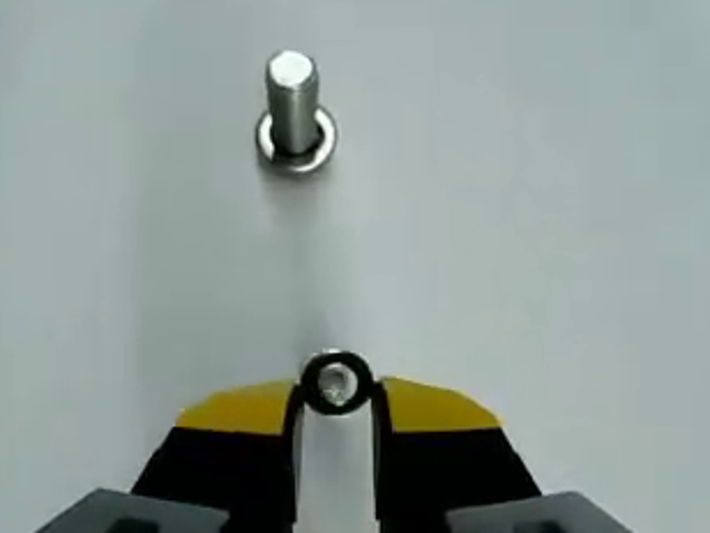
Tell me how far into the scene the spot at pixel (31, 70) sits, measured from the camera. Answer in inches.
8.6in
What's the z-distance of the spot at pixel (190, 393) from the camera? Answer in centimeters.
19.2cm
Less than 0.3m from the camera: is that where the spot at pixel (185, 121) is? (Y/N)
Y
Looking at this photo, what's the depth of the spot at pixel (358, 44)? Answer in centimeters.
23.8cm
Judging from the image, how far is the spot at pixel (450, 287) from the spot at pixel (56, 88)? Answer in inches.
9.0in
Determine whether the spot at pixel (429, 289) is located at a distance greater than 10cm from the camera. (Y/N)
Y
